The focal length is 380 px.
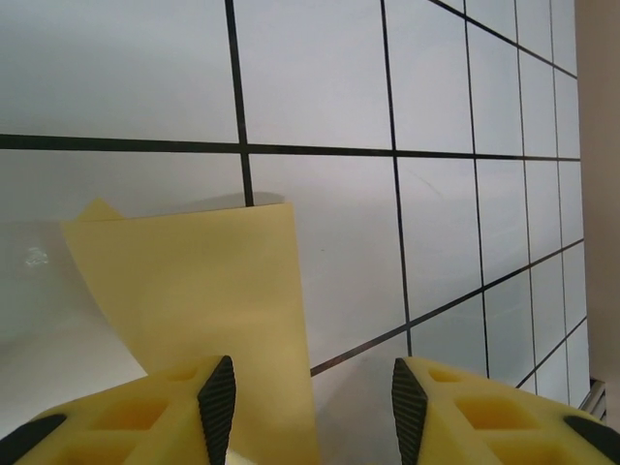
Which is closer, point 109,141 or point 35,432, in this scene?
point 35,432

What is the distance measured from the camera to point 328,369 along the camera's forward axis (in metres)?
0.181

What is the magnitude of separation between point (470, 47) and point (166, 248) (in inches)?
10.50

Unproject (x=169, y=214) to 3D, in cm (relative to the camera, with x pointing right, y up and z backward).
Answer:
(-4.8, 0.7, -13.1)

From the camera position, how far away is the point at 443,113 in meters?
0.253

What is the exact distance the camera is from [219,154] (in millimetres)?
144

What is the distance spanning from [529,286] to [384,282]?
8.74 inches

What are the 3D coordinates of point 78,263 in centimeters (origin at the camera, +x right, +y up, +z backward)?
(-6.8, -0.9, -11.3)

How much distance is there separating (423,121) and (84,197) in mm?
195

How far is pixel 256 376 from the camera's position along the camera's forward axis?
6.06 inches

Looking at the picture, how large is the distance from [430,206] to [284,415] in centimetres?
15.1

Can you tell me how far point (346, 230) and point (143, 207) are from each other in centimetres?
9.7

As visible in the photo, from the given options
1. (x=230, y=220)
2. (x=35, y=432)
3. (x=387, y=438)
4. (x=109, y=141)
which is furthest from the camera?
(x=387, y=438)

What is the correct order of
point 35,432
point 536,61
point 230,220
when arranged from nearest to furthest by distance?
point 35,432, point 230,220, point 536,61

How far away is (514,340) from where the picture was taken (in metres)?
0.332

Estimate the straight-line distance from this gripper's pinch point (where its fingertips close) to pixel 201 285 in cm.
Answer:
6.3

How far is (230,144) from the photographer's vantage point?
147 mm

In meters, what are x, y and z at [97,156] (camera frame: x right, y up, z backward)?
(-0.065, 0.024, -0.117)

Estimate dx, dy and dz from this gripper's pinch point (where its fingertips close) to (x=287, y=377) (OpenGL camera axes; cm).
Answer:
(-1.0, -2.7, -7.1)

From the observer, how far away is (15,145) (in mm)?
103

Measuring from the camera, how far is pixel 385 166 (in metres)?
0.211

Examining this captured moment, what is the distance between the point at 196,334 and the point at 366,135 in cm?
13.0

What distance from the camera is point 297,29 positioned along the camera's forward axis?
0.170 metres

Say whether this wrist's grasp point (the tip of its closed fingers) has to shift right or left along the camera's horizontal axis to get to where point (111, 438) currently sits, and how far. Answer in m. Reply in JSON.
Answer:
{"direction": "left", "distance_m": 0.032}

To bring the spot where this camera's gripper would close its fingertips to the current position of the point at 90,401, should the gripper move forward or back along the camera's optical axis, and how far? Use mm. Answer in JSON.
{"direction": "back", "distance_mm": 24}

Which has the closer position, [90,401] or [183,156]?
[90,401]

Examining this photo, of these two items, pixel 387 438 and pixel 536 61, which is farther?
pixel 536 61
